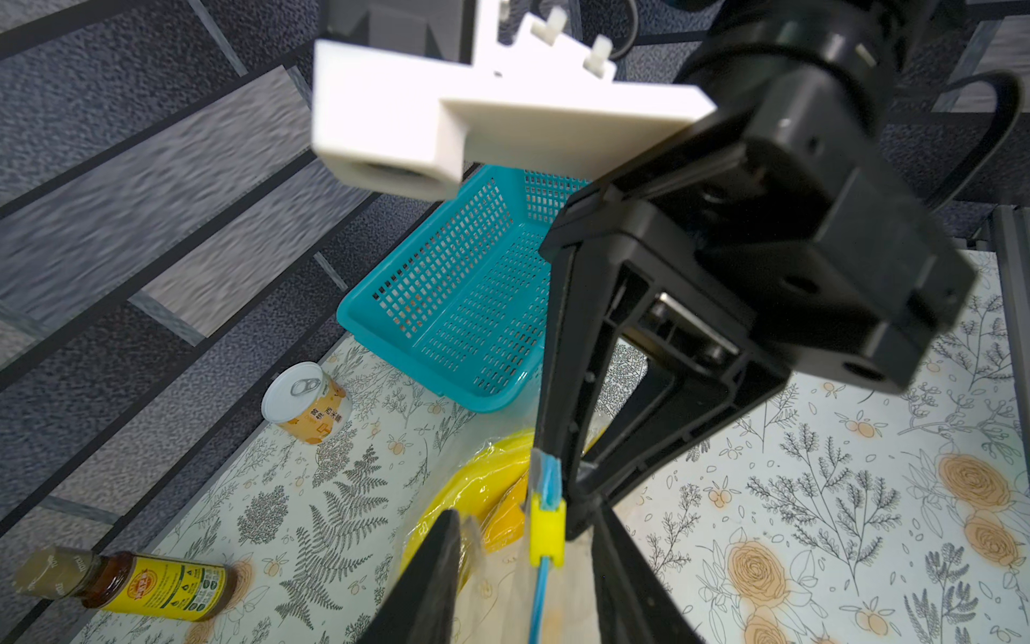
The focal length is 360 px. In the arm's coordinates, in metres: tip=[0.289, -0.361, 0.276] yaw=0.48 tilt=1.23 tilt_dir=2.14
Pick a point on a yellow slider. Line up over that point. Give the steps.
Yellow slider: pixel (545, 531)
Where the gripper would land: (523, 527)
Offset right in the picture ~ 0.006 m
Offset up in the picture ~ -0.001 m
Picture right, in the arm's axes = (cos(yaw), sin(yaw)) = (cos(0.48), sin(0.48)) = (0.887, 0.462)
Picture up, in the arm's axes = (-sin(yaw), cos(yaw)) = (-0.462, 0.887)
Move = offset right * picture right + offset up * picture up = 0.006 * (0.887, 0.462) + (-0.001) * (-0.462, 0.887) = (0.006, 0.002) m
Goal = tip + move = (0.289, -0.361) + (0.006, 0.002) = (0.295, -0.359) m
Length of the move = sqrt(0.006**2 + 0.002**2) = 0.006 m
Already lined up (within 0.02 m)? 0.006 < 0.02, so yes
